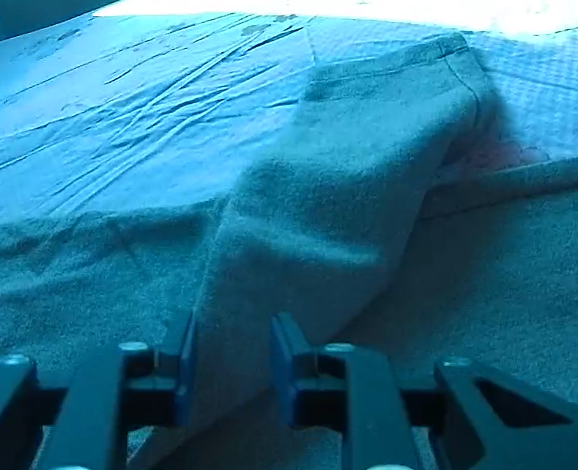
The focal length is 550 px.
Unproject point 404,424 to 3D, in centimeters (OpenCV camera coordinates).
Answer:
(1.7, 2.7, 7.3)

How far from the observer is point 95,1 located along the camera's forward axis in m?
1.532

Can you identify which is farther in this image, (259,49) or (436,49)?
(259,49)

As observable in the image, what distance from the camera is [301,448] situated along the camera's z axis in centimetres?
18.1

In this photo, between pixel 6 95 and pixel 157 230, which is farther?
pixel 6 95

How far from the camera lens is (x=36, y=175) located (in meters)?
0.461

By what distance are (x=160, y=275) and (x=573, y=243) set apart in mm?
211

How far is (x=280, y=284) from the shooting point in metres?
0.192

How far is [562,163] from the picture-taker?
26.3 centimetres

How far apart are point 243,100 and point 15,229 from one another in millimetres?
221

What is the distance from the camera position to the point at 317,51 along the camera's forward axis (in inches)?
19.55

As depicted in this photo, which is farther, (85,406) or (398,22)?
(398,22)

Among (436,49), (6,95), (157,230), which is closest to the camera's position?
(157,230)

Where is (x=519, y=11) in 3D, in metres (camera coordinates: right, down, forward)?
(0.226, -0.209, 0.461)

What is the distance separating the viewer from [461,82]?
0.365m

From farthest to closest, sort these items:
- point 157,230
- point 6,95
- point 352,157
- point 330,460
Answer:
point 6,95 > point 157,230 > point 352,157 > point 330,460

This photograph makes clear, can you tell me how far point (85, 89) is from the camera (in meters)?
0.620

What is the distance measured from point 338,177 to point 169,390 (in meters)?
0.179

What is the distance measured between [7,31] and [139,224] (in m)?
1.619

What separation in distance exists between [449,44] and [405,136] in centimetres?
17.7

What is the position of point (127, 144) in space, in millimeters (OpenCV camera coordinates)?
(-138, -77, 450)

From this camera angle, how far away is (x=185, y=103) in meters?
0.484

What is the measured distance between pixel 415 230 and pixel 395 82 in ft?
0.545
